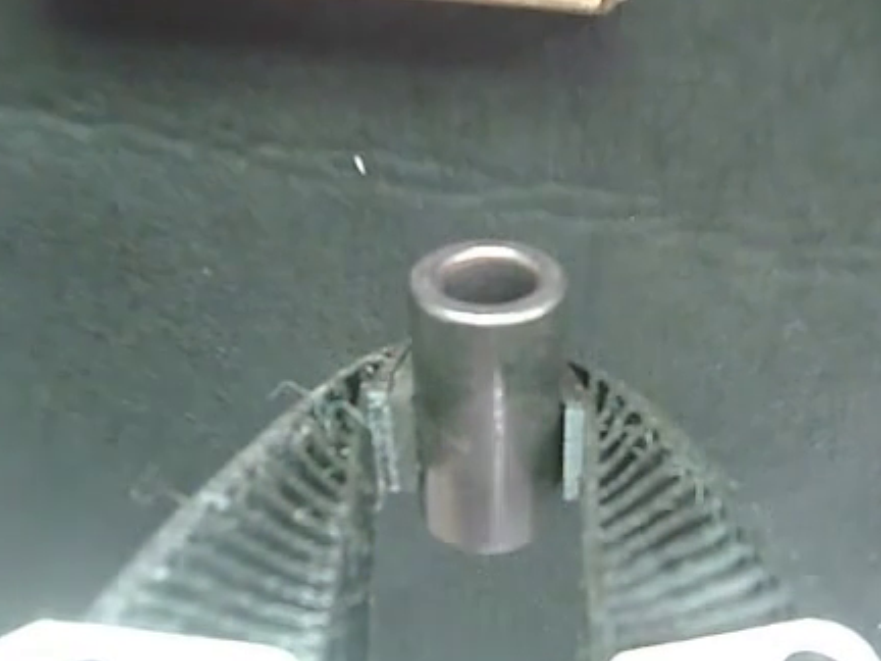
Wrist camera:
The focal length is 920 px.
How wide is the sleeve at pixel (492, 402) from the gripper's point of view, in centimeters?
1.9
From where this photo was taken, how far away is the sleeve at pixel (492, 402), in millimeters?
114
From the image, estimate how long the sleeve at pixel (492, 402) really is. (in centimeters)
4.2
